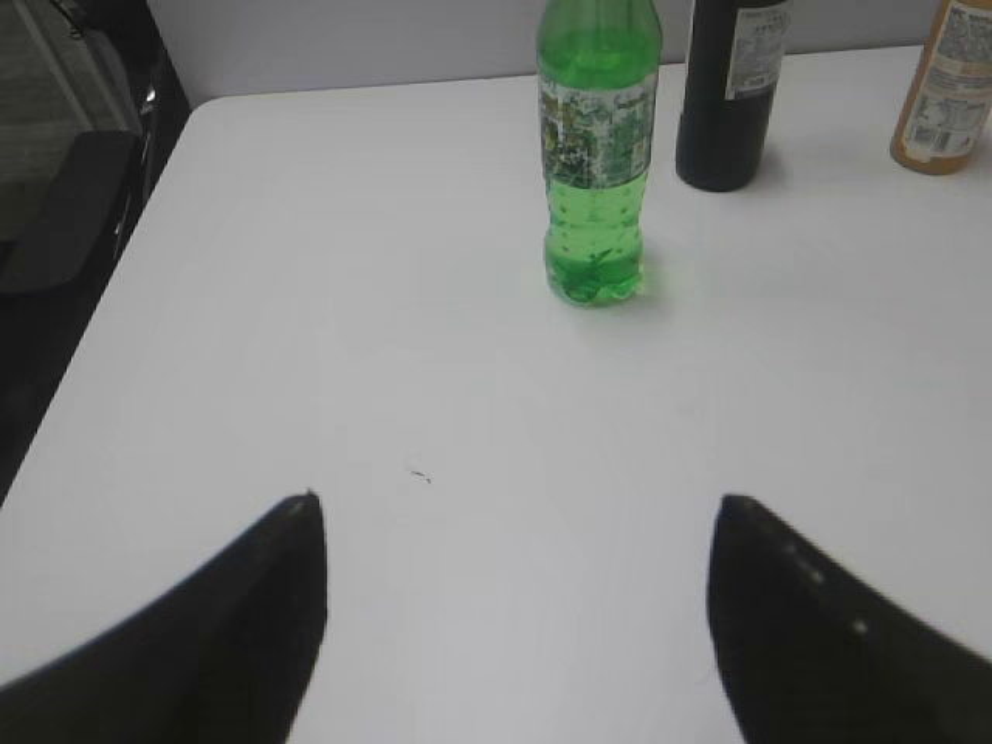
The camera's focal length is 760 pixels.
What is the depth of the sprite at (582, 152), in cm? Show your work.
Real size: about 5.7 cm
Edge pixels: (541, 152), (650, 152)
Size in the image = 650 - 541 = 109 px
Distance = focal length * real size / size in the image = 760 * 5.7 / 109 = 39.7 cm
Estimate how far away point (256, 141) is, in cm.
63.0
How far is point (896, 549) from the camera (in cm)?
36.4
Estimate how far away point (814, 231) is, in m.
0.520
